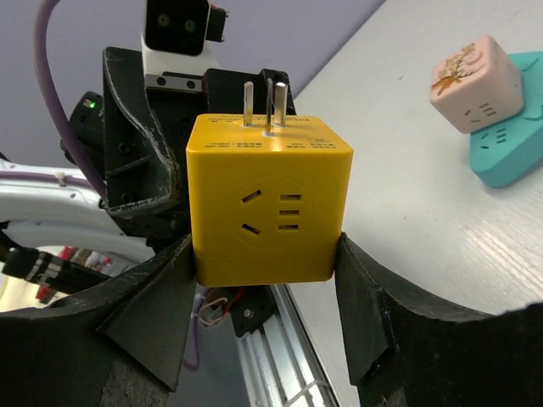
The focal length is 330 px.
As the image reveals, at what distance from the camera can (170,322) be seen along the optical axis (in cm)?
10.8

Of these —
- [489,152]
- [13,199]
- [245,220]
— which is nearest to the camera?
[245,220]

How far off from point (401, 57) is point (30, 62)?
1.960 ft

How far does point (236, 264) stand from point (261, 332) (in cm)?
33.0

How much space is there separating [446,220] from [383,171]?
0.376 ft

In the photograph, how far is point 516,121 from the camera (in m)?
0.29

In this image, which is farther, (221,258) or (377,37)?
(377,37)

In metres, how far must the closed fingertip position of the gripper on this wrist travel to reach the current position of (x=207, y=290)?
0.42

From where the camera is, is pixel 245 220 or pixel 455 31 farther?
pixel 455 31

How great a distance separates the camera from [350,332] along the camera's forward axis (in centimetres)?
11.4

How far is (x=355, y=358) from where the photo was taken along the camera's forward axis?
0.350 ft

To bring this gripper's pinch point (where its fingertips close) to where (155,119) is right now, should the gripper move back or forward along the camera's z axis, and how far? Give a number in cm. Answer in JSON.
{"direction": "forward", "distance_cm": 1.9}

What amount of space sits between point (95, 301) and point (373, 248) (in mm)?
335

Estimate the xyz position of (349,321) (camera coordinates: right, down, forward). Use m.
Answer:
(0.025, 0.042, 0.117)

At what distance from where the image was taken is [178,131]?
0.700 feet

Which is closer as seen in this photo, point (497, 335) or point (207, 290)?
point (497, 335)

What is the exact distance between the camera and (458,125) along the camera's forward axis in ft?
1.05

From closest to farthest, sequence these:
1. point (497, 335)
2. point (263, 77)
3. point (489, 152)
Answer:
1. point (497, 335)
2. point (263, 77)
3. point (489, 152)

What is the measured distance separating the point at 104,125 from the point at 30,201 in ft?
0.80

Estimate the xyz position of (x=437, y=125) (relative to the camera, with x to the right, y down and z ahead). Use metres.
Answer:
(0.193, -0.093, 0.401)

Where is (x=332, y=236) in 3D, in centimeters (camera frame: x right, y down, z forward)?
(2.1, 1.3, 13.2)

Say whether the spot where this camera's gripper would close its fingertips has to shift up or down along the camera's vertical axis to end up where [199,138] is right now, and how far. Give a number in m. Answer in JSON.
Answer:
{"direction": "up", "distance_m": 0.041}

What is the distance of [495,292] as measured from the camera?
271mm

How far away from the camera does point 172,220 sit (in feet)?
1.07

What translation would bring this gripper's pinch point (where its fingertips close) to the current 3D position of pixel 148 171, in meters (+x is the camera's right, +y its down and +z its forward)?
(-0.062, -0.034, 0.022)

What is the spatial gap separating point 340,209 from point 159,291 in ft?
0.23

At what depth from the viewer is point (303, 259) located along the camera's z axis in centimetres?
13.5
